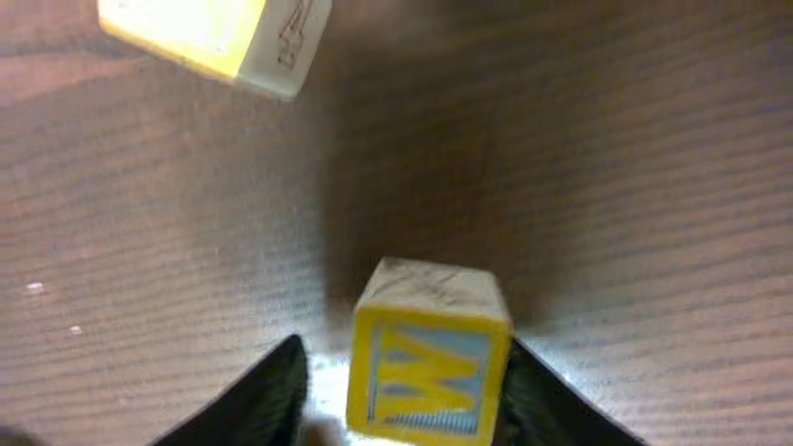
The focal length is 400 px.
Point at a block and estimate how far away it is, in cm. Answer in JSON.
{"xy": [434, 323], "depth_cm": 7.8}
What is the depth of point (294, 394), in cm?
8.3
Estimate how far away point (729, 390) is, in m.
0.10
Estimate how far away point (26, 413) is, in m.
0.13
